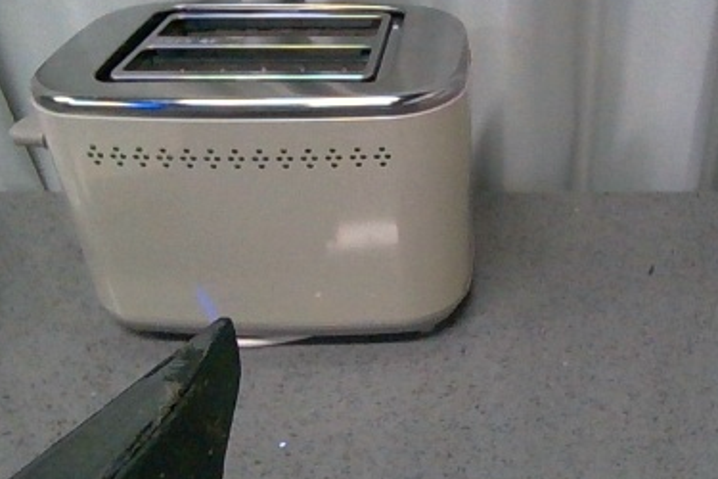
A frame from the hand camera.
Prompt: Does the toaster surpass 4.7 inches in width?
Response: Yes

